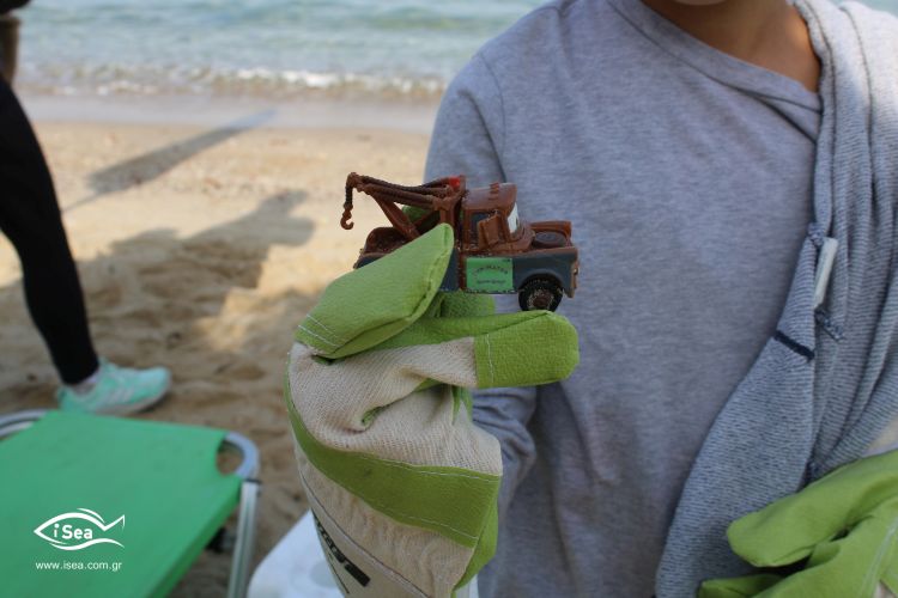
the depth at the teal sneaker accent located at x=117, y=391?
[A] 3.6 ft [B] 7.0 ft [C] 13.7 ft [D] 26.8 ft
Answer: [B]
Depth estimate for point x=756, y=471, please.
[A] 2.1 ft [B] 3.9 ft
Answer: [B]
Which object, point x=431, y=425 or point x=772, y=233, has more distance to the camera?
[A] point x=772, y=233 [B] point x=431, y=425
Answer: [A]
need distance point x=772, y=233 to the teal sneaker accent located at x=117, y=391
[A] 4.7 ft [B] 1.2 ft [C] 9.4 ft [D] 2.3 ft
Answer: [A]
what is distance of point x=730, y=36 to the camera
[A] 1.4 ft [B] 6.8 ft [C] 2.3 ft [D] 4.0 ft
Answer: [D]
